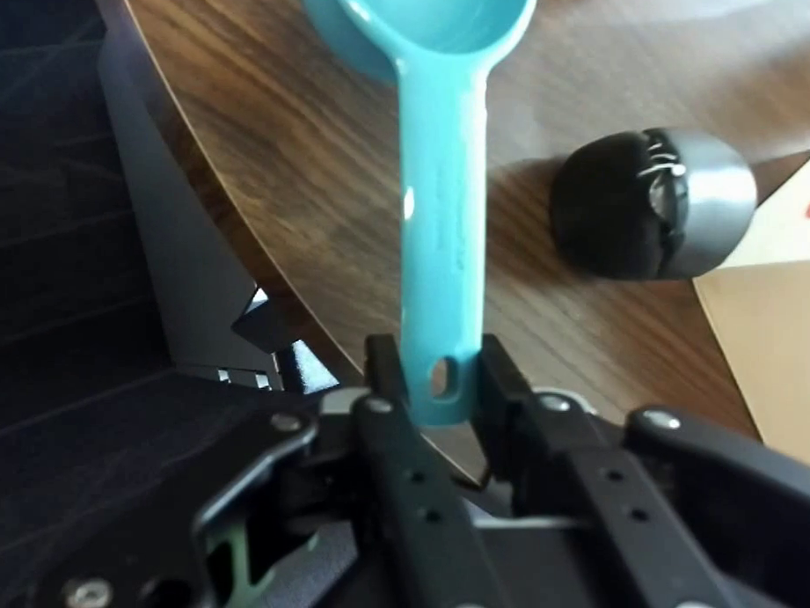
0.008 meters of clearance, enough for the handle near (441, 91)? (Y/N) N
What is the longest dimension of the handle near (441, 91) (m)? about 0.086 meters
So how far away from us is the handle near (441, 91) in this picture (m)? about 0.150 meters
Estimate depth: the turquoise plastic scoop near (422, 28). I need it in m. about 0.166 meters
